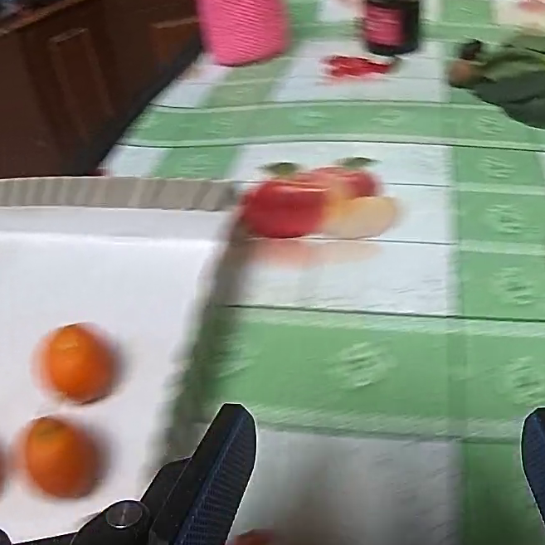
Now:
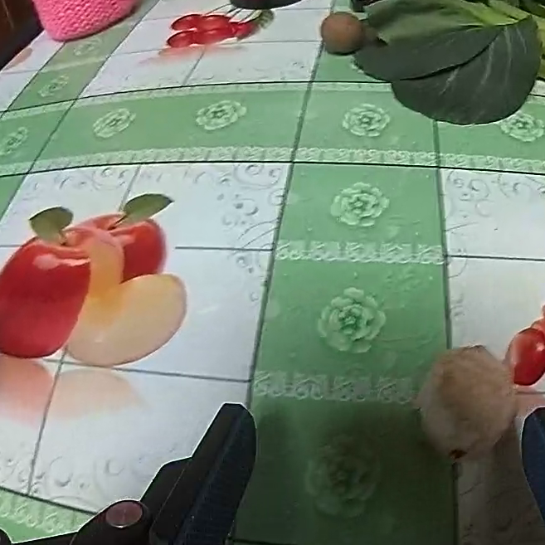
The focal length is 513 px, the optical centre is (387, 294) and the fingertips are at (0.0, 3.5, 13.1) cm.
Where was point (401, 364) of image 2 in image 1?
[537, 238]
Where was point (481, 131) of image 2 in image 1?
out of view
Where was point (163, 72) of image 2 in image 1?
[334, 91]
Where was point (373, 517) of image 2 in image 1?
[536, 304]
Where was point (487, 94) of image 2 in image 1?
out of view
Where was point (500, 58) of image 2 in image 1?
out of view
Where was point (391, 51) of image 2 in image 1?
[497, 85]
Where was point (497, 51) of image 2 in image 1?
out of view
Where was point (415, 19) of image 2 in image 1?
[510, 65]
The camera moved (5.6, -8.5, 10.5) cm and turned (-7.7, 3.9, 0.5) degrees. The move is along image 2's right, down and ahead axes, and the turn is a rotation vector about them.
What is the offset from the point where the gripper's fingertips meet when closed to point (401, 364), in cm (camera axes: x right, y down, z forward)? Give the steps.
Match in image 1: (537, 238)
Lens distortion: small
With the camera's turn undone = (537, 238) rotated by (7.7, -3.9, -0.5) degrees = (502, 167)
Parallax in y = 167 − 364 = -197 px
Pixels from centre = 167 − 294 = -127 px
Depth = (focal length × move down − pixels from centre × move ahead) ÷ parallax = (513 × (-8.5) − (-127) × 10.5) ÷ (-197) = (-4360.5 − (-1333.5)) ÷ (-197) = -3027 ÷ (-197) = 15.4 cm
Right of the camera = (x − centre x) × depth ÷ focal length = (401 − 387) × 15.4 ÷ 513 = 0.4 cm
Down from the camera = (y − centre y) × depth ÷ focal length = (364 − 294) × 15.4 ÷ 513 = 2.1 cm
From the fingertips = (right, down, depth) − fingertips = (0.4, 2.1, 15.4) − (0.0, 3.5, 13.1) = (0.4, -1.4, 2.3) cm
Would closing now pinch that exact spot? no
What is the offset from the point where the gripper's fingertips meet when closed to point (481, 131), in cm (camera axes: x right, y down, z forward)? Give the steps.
Match in image 1: out of view, so can't triangulate
Depth by eye ≈ 21.4 cm
Right of the camera ≈ 4.1 cm
Down from the camera ≈ -7.1 cm
From the fingertips = (right, down, depth) − fingertips = (4.1, -7.1, 21.4) − (0.0, 3.5, 13.1) = (4.1, -10.6, 8.3) cm
Would closing now pinch that exact spot? no
